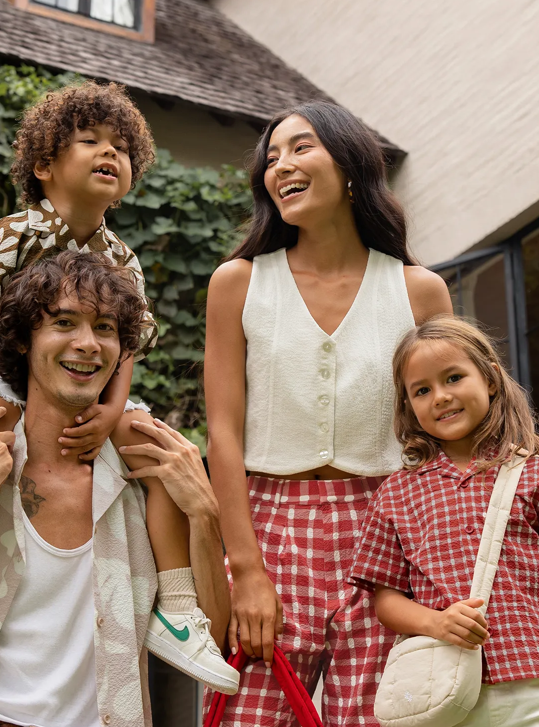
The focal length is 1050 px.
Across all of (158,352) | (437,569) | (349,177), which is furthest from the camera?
(158,352)

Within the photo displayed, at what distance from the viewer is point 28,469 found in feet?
8.71

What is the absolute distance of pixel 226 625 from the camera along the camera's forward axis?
2.54 m

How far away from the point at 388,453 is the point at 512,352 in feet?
14.0

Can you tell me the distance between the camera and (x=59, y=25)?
762 cm

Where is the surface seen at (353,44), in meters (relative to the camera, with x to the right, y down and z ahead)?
(0.66, -2.53, 8.34)

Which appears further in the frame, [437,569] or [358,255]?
[358,255]

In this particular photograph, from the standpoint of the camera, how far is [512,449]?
2.53m

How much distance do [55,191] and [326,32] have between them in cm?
597

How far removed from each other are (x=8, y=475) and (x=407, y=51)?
19.7ft

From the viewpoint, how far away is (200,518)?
8.42 feet

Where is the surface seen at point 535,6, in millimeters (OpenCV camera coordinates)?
(1658, -2225, 6597)

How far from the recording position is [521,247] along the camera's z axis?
6.82m

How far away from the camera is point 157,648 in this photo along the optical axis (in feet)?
8.28

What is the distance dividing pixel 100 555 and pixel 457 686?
886 millimetres

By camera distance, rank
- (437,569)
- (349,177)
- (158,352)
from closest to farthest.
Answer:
(437,569)
(349,177)
(158,352)

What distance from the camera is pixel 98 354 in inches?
104

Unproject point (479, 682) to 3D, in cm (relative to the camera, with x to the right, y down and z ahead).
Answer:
(45, 68, 223)

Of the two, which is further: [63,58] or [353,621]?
[63,58]

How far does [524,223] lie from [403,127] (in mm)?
1465

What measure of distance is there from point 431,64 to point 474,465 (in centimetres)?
552

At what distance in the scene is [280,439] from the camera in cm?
268
